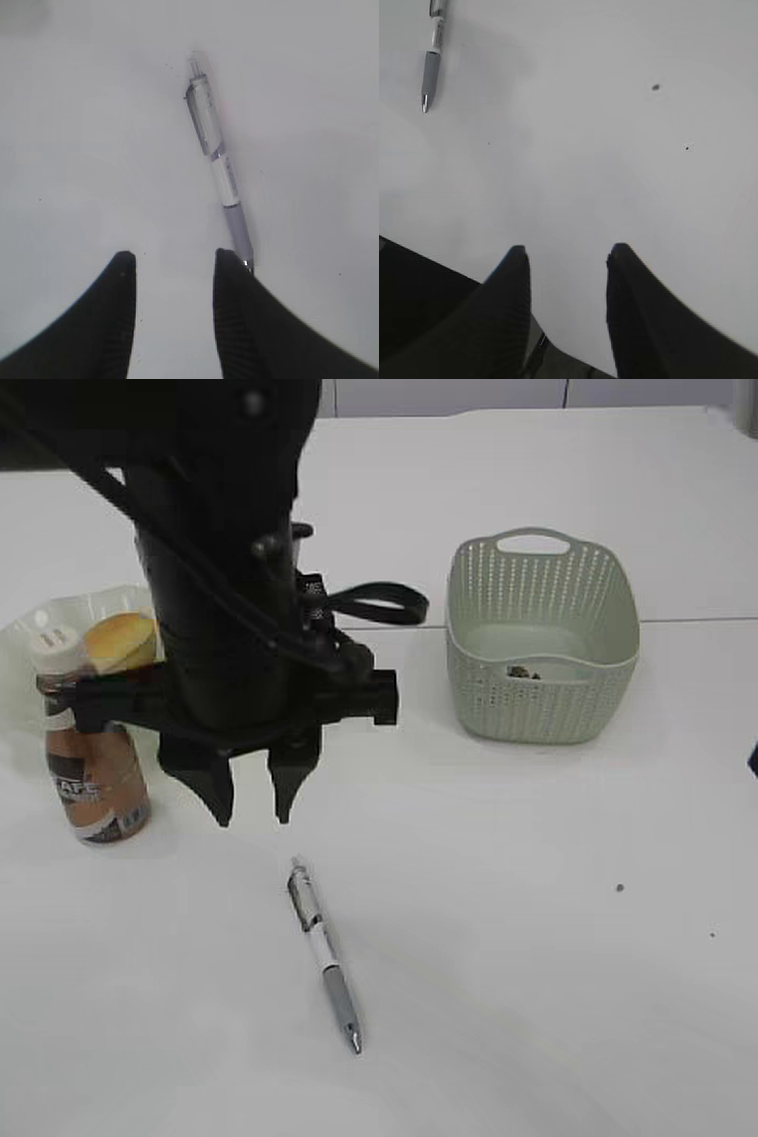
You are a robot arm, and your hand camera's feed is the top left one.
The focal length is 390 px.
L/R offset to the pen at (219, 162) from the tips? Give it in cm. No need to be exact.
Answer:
Around 3cm right.
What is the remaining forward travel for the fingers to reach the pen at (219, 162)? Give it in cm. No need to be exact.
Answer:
Roughly 13cm.
